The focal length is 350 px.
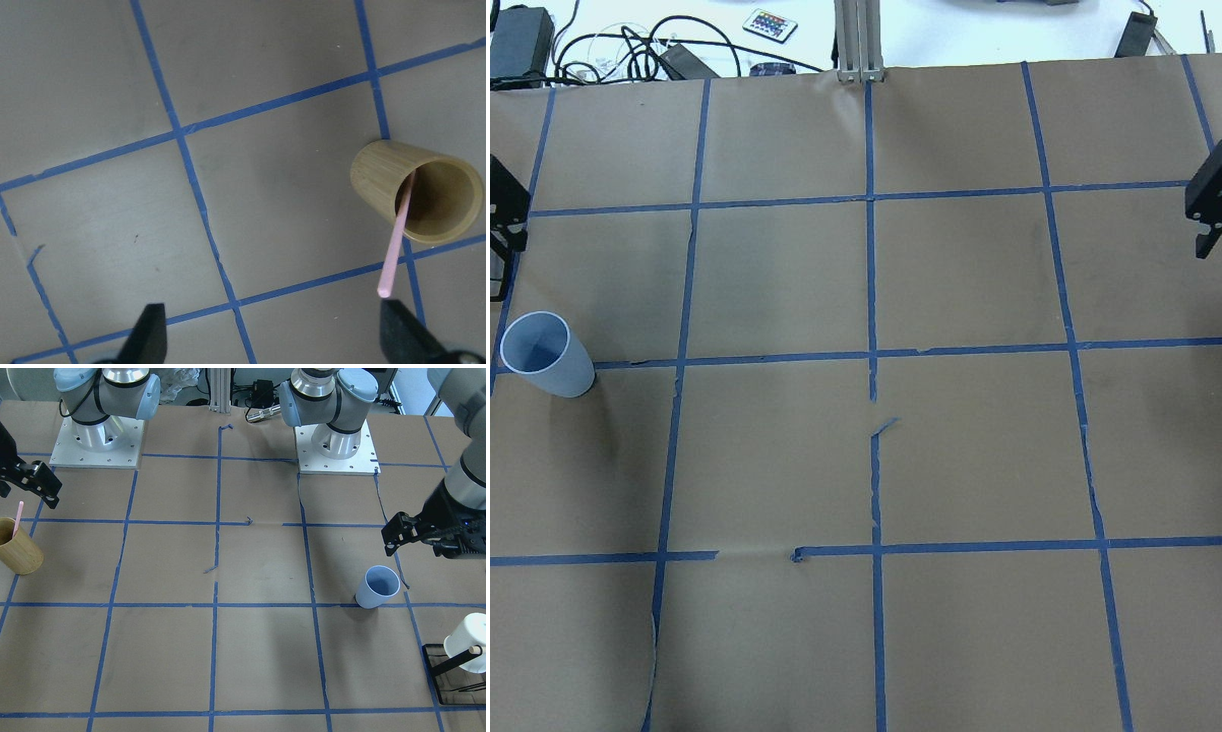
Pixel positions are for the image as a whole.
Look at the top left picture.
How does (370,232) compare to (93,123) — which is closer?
(93,123)

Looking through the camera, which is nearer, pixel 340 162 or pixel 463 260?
pixel 340 162

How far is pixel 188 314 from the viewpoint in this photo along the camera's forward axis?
480 millimetres

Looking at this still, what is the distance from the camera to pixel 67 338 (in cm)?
48.9

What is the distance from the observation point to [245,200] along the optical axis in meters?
0.444

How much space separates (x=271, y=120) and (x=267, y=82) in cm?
4.5

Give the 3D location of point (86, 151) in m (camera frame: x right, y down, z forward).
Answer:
(-0.196, -0.035, 0.429)

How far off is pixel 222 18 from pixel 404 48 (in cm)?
21.1

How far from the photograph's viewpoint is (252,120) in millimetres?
421

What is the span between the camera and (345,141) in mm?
427

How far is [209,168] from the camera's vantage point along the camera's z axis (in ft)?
1.425

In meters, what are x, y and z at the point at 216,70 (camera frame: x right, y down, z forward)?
(-0.037, -0.128, 0.408)

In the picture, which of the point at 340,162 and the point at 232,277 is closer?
the point at 340,162

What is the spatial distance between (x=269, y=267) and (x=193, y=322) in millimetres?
132

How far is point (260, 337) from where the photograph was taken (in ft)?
1.600

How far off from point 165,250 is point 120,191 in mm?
95

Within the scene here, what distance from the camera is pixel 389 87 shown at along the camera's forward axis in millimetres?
412
